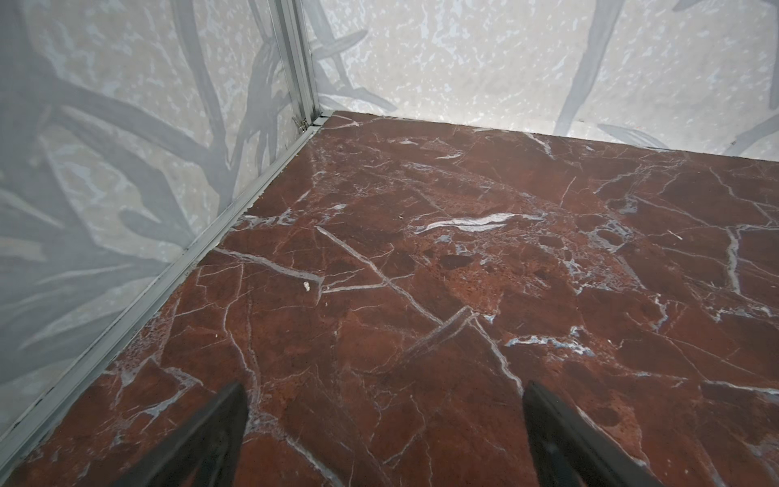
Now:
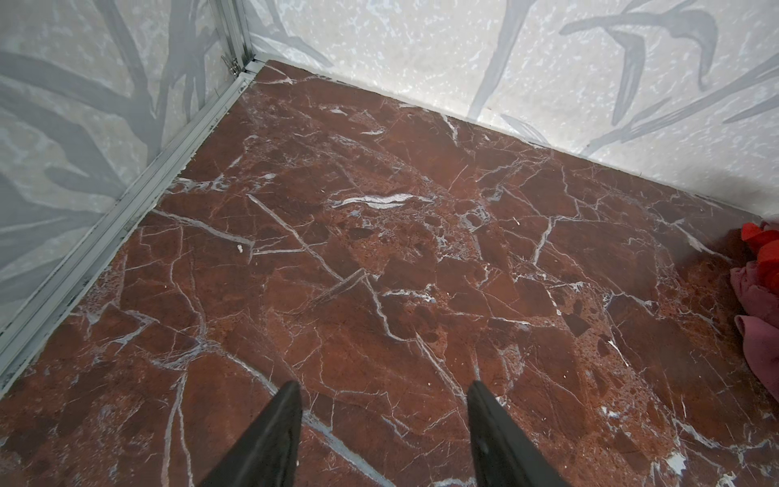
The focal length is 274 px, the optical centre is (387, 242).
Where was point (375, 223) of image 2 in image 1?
[473, 248]
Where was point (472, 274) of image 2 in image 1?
[637, 310]
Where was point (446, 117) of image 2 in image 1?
[531, 134]
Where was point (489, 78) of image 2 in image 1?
[578, 84]
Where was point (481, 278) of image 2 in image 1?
[656, 316]
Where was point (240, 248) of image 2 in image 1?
[307, 286]
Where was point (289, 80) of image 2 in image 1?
[355, 124]
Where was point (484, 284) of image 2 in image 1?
[665, 325]
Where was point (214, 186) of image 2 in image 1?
[281, 221]
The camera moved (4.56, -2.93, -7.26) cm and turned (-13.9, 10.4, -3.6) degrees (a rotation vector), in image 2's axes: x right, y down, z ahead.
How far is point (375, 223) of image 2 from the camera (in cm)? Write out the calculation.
Match in image 1: (473, 248)
Lens distortion: small
With the camera's turn undone = (473, 248) rotated by (13.9, -10.4, 3.6) degrees = (423, 185)
Parallax in x = 423 - 375 = 48 px
Pixels from centre = 423 - 387 = 36 px
Depth = (focal length * move right - pixels from centre * move ahead) / parallax = (274 * 4.56 - 36 * (-7.26)) / 48 = (1249.44 - (-261.36)) / 48 = 1510.8 / 48 = 31.5 cm
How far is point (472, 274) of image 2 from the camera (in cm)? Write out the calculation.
Match in image 1: (637, 310)
Lens distortion: small
With the camera's turn undone = (637, 310) rotated by (13.9, -10.4, 3.6) degrees = (550, 250)
Parallax in x = 550 - 472 = 78 px
Pixels from centre = 550 - 387 = 163 px
Depth = (focal length * move right - pixels from centre * move ahead) / parallax = (274 * 4.56 - 163 * (-7.26)) / 78 = (1249.44 - (-1183.38)) / 78 = 2432.82 / 78 = 31.2 cm
